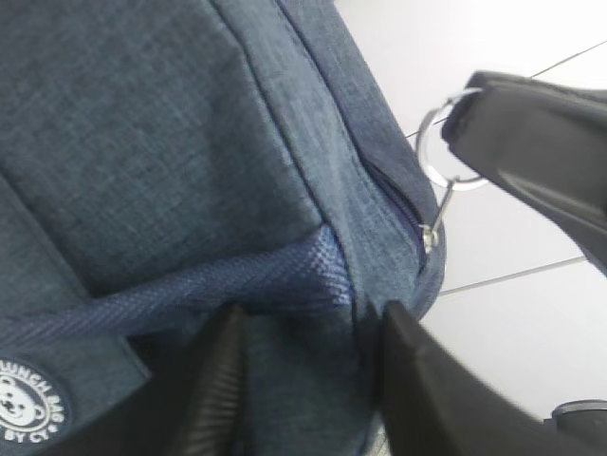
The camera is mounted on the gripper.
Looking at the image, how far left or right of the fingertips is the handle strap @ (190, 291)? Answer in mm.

29mm to the left

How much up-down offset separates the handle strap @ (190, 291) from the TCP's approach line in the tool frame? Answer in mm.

19mm up

